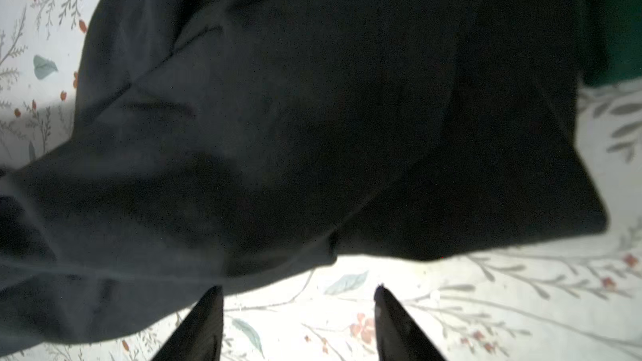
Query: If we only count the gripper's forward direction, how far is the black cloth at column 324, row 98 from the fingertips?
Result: About 3.2 cm
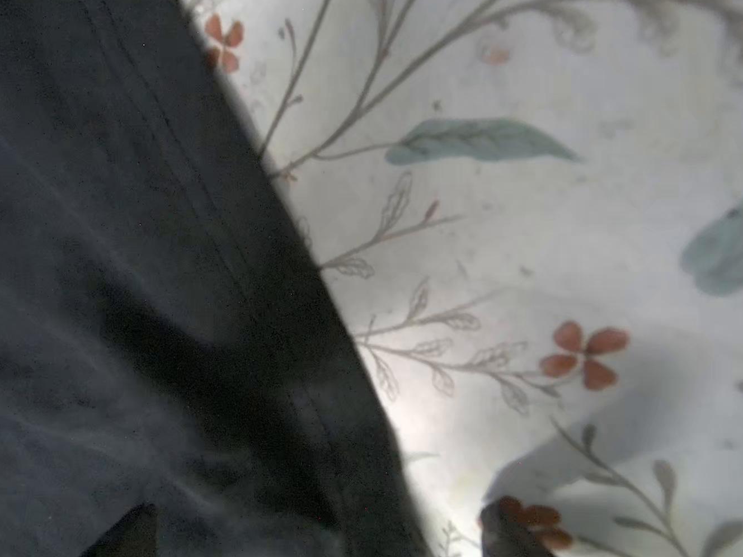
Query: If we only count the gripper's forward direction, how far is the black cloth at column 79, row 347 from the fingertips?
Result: About 4.1 cm
